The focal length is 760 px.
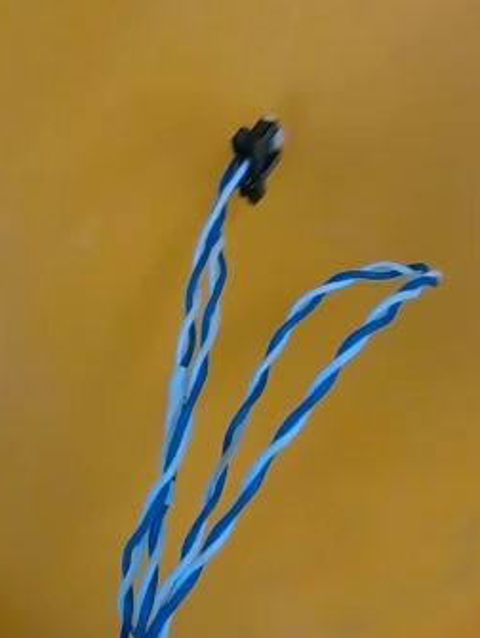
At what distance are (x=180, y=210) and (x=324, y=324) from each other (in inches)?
1.48

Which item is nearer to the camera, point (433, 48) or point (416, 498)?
point (433, 48)

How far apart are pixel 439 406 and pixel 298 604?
0.06 m

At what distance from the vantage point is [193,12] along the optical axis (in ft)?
0.44

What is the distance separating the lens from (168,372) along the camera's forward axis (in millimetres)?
157

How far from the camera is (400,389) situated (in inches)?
6.35

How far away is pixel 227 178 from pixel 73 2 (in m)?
0.04

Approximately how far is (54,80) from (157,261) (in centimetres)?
4.0

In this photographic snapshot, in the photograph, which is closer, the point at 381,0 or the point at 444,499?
the point at 381,0

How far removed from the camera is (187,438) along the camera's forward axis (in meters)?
0.16

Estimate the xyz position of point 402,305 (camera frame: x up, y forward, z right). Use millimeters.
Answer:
(3, 156, 32)

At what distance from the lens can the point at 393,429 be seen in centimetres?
16.4

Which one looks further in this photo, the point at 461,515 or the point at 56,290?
the point at 461,515

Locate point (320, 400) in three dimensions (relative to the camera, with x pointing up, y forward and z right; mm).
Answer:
(-17, 161, 17)

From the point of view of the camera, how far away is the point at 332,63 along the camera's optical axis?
0.458ft

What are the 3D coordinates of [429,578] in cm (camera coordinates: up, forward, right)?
(-5.9, 17.7, 4.3)

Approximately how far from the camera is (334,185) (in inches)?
5.79

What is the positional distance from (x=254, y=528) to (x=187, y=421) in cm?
3.0

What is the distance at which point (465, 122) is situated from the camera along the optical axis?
0.14 meters

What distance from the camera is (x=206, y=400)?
0.16 m

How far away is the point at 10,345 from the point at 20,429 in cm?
2.0
